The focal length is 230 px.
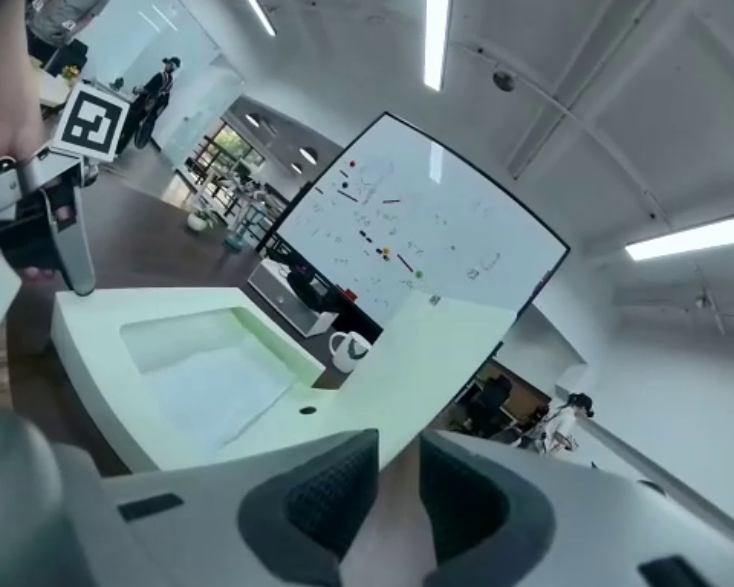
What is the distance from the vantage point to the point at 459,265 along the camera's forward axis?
0.967 m

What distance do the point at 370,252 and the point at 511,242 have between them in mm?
646

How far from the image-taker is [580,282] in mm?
2531

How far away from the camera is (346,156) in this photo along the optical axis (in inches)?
44.90

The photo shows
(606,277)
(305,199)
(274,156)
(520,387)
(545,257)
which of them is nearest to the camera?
(545,257)

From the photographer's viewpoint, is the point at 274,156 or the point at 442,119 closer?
the point at 442,119

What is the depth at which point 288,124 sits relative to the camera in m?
3.991

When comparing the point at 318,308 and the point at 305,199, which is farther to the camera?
the point at 305,199

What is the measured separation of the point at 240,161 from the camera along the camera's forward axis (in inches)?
107.48

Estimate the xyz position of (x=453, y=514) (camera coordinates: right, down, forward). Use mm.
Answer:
(32, 87, 64)

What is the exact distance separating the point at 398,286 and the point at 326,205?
0.545 meters

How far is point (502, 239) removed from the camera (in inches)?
36.62

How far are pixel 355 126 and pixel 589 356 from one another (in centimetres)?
506.6

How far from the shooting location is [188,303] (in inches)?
10.96

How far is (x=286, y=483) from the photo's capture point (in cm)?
5.6

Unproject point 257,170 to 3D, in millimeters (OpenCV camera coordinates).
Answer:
(-1413, -1577, 2737)

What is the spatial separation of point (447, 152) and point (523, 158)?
2404 millimetres

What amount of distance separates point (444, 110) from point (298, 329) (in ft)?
12.965

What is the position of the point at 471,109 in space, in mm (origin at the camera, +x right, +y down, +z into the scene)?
(1338, -2586, 2570)

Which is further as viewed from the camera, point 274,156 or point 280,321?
point 274,156

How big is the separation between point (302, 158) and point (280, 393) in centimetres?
520.0

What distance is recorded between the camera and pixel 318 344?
63.2 cm

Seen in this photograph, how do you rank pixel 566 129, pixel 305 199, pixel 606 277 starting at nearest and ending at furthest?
pixel 305 199 → pixel 566 129 → pixel 606 277
